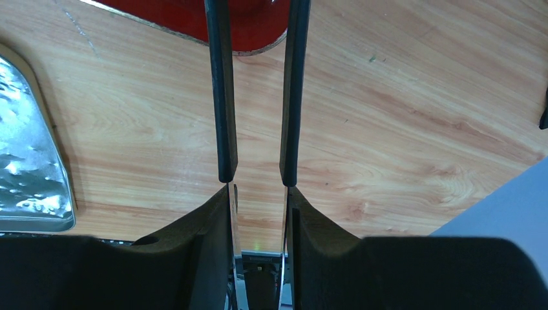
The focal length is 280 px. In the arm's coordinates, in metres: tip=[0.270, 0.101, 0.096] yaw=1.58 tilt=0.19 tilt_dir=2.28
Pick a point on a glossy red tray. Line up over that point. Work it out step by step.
Glossy red tray: at (259, 16)
Spot straight below the gripper: (248, 108)
Error right in the picture ~ 0.009 m
Error up in the picture ~ 0.066 m
Picture right, in the arm's axes = (cos(yaw), sin(yaw)) = (cos(1.58), sin(1.58)) = (-0.009, 1.000)
Picture up, in the arm's axes = (-sin(yaw), cos(yaw)) = (-1.000, -0.009)
Move = error right * picture right + error up * picture up = 0.009 * (-0.009, 1.000) + 0.066 * (-1.000, -0.009) = (-0.066, 0.008) m
Target = tip + move = (0.270, 0.101) + (-0.066, 0.008) = (0.204, 0.109) m
Length of the move = sqrt((-0.066)**2 + 0.008**2) = 0.066 m
Lined up before moving (within 0.02 m)? 0.066 >= 0.02, so no
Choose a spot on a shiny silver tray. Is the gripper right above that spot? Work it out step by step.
Shiny silver tray: at (37, 200)
Spot straight below the gripper: (248, 108)
Error right in the picture ~ -0.192 m
Error up in the picture ~ -0.079 m
Picture right, in the arm's axes = (cos(yaw), sin(yaw)) = (cos(1.58), sin(1.58)) = (-0.009, 1.000)
Picture up, in the arm's axes = (-sin(yaw), cos(yaw)) = (-1.000, -0.009)
Move = error right * picture right + error up * picture up = -0.192 * (-0.009, 1.000) + (-0.079) * (-1.000, -0.009) = (0.081, -0.191) m
Target = tip + move = (0.270, 0.101) + (0.081, -0.191) = (0.351, -0.090) m
Length of the move = sqrt(0.081**2 + (-0.191)**2) = 0.207 m
Lined up (within 0.02 m)? 0.207 >= 0.02, so no
